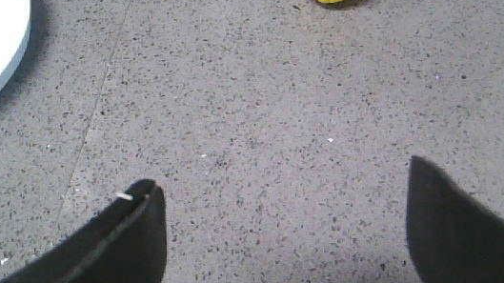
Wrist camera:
What move in the gripper's own frame would carry the fingertips to the plate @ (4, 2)? Answer in a sentence.
Travel 201 millimeters to the left, 5 millimeters up and 236 millimeters forward.
